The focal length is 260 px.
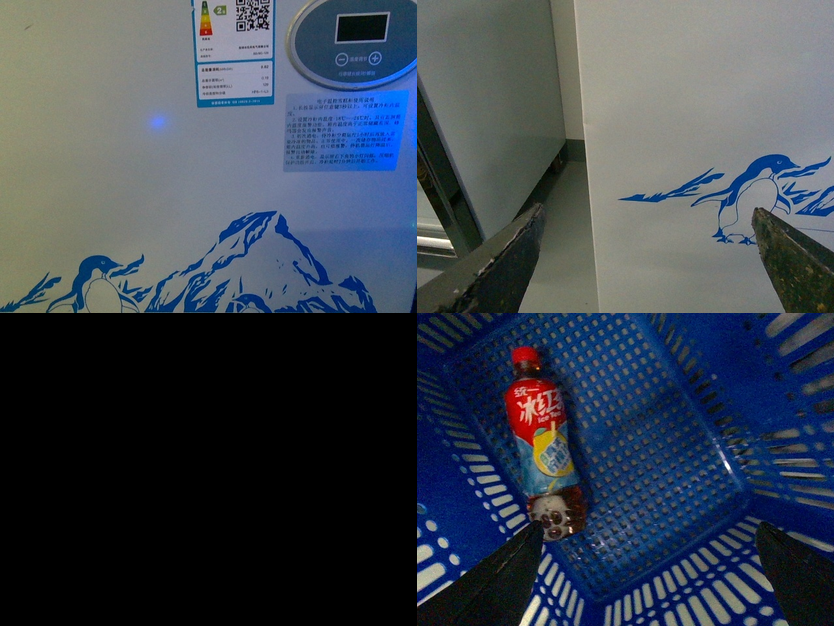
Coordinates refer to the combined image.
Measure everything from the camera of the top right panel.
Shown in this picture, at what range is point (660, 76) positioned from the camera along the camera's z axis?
23.5cm

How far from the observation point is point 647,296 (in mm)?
407

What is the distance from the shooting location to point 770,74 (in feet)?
0.728

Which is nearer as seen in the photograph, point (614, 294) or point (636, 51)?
point (636, 51)

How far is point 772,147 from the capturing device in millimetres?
255

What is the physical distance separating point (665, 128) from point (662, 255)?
189 mm

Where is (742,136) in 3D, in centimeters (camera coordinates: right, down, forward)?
(11.5, -2.3, 25.4)

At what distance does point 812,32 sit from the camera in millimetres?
203

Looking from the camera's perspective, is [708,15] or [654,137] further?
[654,137]

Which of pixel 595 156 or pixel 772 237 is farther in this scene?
pixel 595 156

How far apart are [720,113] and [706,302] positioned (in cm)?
30.2

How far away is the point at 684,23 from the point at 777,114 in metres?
0.118

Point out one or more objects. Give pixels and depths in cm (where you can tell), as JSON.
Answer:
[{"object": "fridge", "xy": [690, 98], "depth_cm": 24.1}, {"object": "grey cabinet", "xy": [489, 110]}]

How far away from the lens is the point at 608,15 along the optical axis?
0.215 metres

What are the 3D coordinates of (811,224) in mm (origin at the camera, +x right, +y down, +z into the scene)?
(217, 75, 300)

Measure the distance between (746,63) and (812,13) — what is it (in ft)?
0.179

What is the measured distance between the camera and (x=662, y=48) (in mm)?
222

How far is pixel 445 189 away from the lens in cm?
45.6
